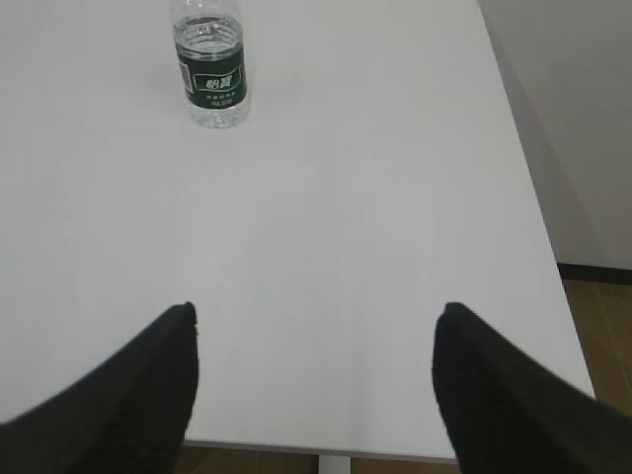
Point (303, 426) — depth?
308 millimetres
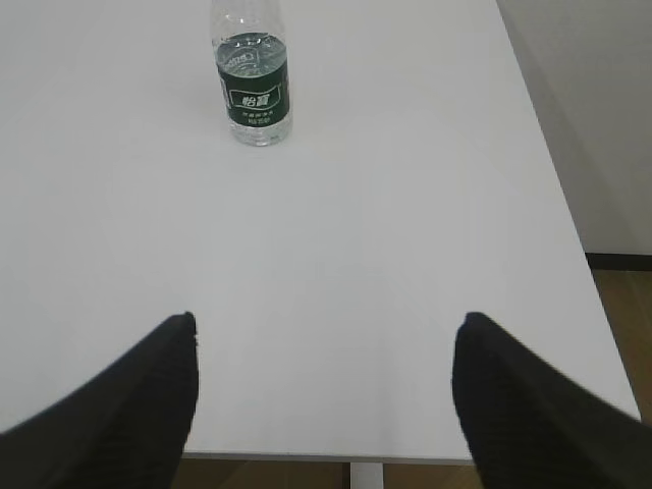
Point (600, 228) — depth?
1098 millimetres
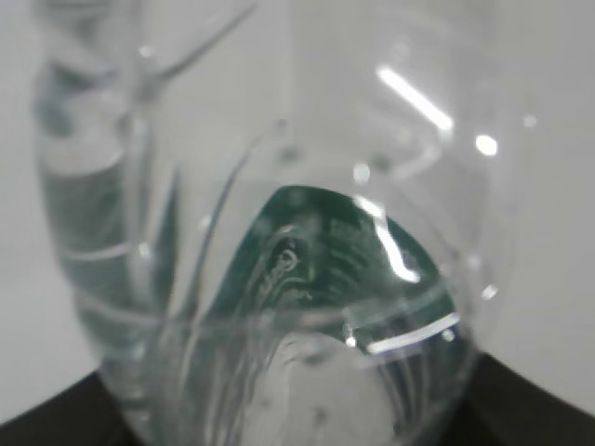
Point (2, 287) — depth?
276 millimetres
